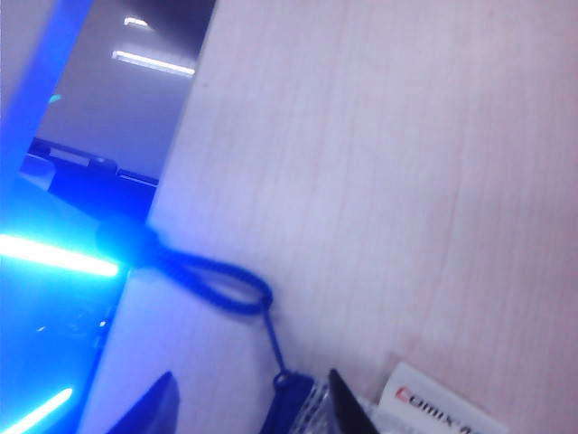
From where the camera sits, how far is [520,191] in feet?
0.49

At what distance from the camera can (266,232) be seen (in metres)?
0.15

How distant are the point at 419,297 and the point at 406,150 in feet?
0.17

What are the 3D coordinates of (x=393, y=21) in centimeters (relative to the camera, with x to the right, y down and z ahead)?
(3.8, -7.5, 16.0)

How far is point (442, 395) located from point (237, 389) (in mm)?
68

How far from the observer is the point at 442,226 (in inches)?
5.81

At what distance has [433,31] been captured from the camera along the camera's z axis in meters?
0.16

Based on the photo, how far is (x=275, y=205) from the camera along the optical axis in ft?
0.48

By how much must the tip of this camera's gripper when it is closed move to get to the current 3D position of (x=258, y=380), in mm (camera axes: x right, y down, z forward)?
(-3, 18, 41)

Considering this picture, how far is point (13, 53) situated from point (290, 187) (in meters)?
0.12

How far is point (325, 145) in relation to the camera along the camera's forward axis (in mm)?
152

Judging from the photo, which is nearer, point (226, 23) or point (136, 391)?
point (136, 391)

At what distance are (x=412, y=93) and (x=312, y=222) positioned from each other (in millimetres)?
62

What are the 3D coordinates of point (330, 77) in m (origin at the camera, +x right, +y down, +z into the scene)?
(0.014, -0.052, 0.156)

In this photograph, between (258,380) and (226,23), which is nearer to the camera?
(258,380)

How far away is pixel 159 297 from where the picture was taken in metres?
0.14

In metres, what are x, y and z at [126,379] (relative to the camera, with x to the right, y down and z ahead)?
(-0.055, 0.054, 0.136)

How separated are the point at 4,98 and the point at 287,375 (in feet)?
0.48

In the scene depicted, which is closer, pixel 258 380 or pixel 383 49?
pixel 258 380

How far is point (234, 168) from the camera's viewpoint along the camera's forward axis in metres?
0.15

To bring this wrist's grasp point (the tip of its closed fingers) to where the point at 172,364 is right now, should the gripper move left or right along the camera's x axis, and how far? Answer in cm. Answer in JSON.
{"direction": "left", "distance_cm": 3.2}

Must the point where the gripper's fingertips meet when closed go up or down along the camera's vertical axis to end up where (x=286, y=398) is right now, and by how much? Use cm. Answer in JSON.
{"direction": "down", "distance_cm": 2.1}

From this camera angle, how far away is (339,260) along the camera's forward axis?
145 mm

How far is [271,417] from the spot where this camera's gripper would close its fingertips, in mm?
45

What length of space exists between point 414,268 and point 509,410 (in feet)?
0.18
